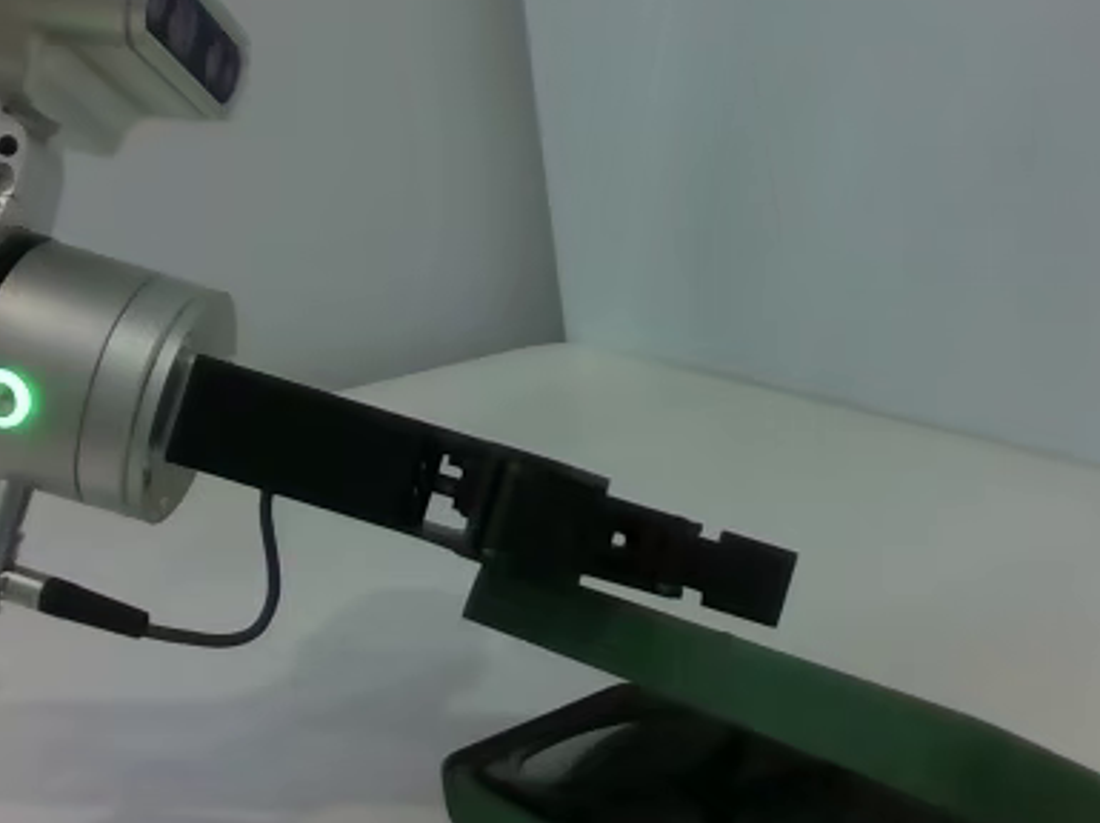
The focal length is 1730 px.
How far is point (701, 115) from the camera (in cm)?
82.1
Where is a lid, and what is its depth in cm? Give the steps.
Position in the image: (955, 764)
Edge pixels: (801, 749), (833, 669)
Size in the image = sqrt((833 - 801)^2 + (749 - 669)^2) = 86 px
Real size: about 1.8 cm
Depth = focal length * real size / size in the image = 1730 * 1.8 / 86 = 36.2 cm
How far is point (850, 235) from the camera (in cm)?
75.0
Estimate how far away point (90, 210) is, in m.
0.830
